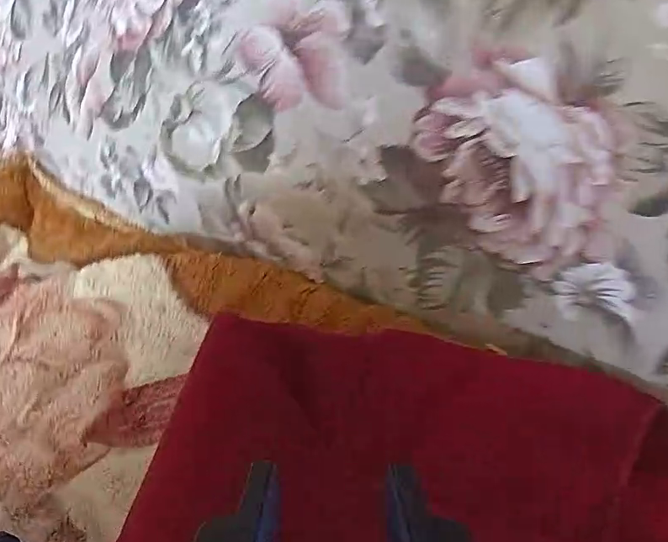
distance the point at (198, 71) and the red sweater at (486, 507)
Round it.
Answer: That's roughly 0.25 meters.
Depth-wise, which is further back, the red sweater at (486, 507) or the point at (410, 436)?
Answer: The point at (410, 436) sits farther back.
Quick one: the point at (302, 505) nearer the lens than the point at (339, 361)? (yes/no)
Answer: Yes.
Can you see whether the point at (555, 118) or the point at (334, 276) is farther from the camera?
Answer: My answer is the point at (334, 276).
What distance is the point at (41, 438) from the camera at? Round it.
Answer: 0.23 meters.
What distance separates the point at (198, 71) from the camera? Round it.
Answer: Roughly 0.26 meters from the viewpoint.
